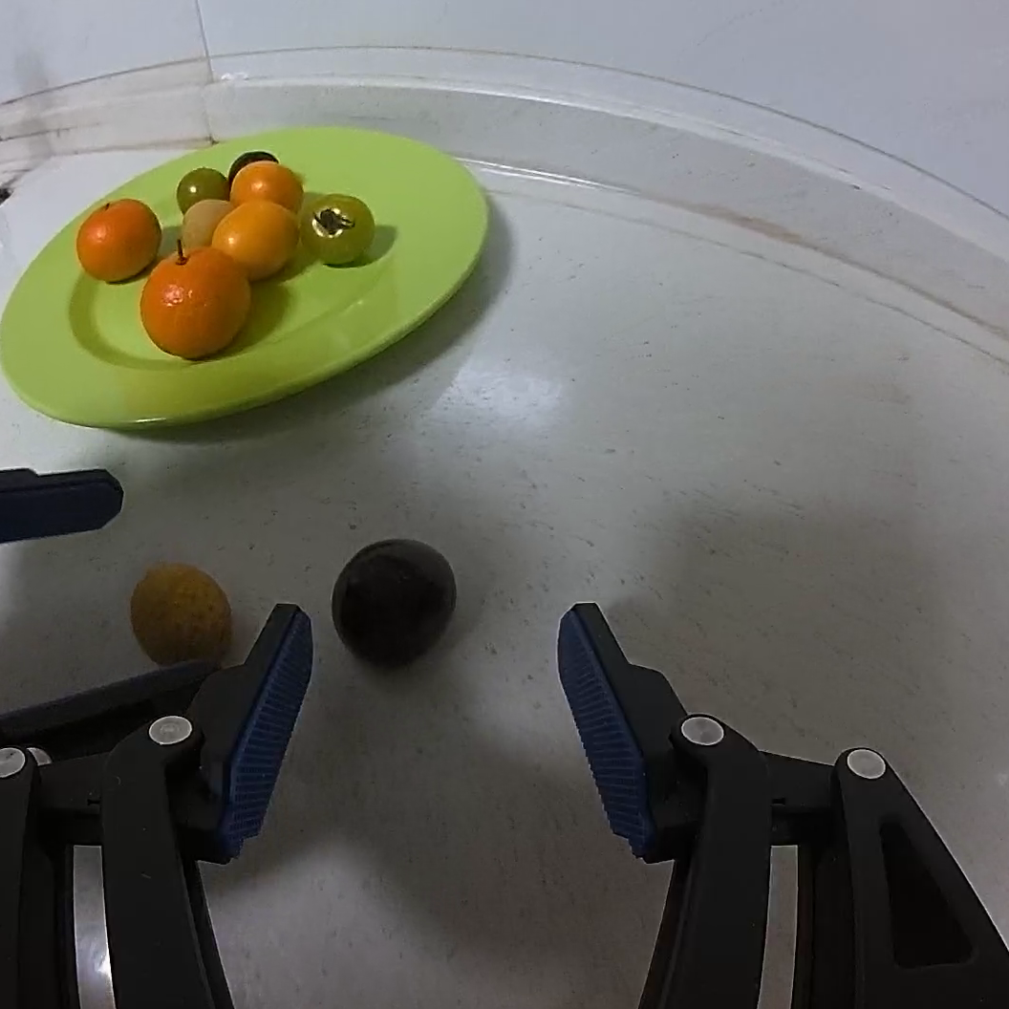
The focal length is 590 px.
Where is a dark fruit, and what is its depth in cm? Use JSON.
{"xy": [397, 592], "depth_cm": 12.0}
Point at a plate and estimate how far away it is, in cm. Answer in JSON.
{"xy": [78, 355], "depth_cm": 19.3}
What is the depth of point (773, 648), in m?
0.130
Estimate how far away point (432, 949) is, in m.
0.093
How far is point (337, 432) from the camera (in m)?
0.180
